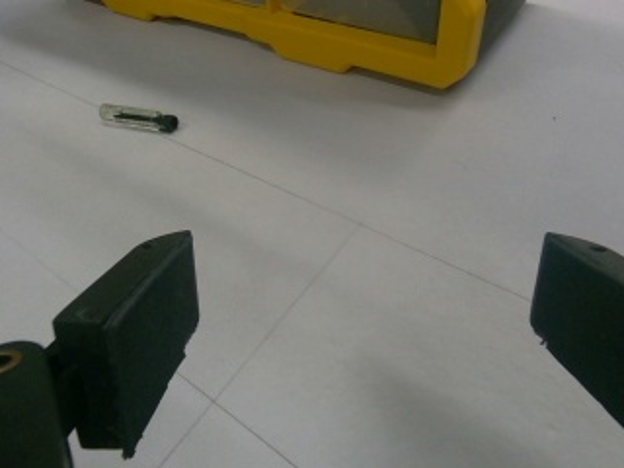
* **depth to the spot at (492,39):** 27.8 cm
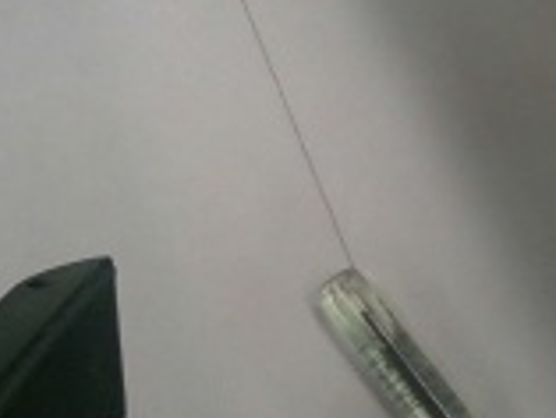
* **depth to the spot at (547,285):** 15.5 cm
